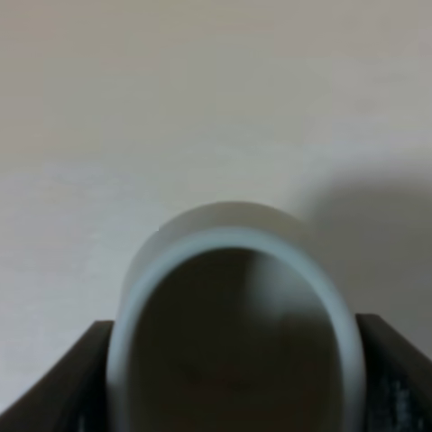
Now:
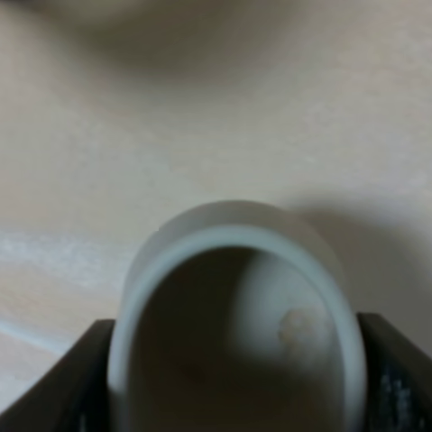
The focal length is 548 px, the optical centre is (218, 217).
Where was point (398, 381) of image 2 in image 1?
on the gripper
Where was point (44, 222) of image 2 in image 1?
out of view
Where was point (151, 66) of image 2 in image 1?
out of view
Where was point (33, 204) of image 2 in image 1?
out of view
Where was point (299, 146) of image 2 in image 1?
out of view
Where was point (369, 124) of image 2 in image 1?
out of view
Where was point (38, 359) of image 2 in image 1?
out of view
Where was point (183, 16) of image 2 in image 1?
out of view
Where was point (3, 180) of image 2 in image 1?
out of view
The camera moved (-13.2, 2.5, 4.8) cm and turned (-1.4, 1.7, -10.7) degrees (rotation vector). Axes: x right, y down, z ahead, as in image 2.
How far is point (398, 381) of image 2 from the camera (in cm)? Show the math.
Match in image 1: it moves with the camera, so can't triangulate
Estimated depth ≈ 9.1 cm
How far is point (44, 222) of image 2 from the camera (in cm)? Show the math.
Match in image 1: out of view, so can't triangulate
Estimated depth ≈ 17.2 cm
